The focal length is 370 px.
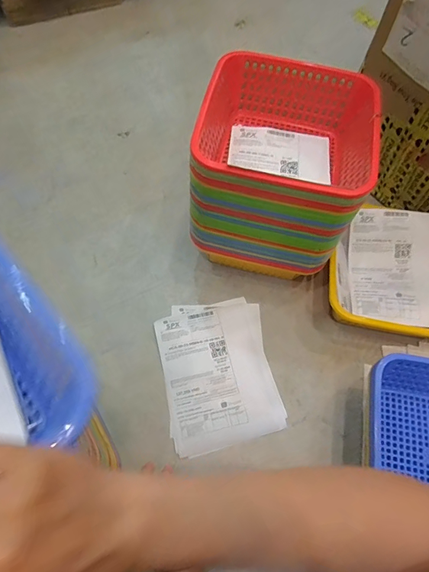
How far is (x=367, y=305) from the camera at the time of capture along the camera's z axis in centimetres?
60.4

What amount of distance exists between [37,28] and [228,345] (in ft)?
3.232

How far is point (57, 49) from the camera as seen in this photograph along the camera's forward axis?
0.968 m

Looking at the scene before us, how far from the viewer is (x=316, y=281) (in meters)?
0.666

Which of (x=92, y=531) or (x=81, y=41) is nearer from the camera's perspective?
(x=92, y=531)

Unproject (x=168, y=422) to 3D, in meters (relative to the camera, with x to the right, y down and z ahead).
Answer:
(-0.068, 0.200, 0.542)

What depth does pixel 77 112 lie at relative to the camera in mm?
829

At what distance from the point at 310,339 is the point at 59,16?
3.372ft

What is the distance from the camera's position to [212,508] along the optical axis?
8.28 inches

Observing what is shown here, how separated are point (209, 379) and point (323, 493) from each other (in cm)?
34.3

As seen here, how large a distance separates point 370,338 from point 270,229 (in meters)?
0.271

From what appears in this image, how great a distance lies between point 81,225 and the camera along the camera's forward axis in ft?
2.286

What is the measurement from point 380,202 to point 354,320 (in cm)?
32.5

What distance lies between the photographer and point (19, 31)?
38.26 inches

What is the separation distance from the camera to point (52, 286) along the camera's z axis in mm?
626

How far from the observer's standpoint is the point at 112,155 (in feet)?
2.567

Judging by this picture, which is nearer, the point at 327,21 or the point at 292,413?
the point at 292,413

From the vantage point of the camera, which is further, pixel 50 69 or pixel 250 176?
pixel 50 69

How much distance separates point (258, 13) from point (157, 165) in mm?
590

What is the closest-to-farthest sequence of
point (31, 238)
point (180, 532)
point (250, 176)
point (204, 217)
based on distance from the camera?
point (180, 532)
point (250, 176)
point (204, 217)
point (31, 238)

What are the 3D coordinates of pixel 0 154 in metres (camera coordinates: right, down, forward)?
(-0.428, -0.263, 0.750)

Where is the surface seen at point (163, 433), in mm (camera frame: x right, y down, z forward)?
(-74, 212, 532)

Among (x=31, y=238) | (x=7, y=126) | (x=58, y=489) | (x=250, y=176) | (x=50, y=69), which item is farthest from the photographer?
(x=50, y=69)
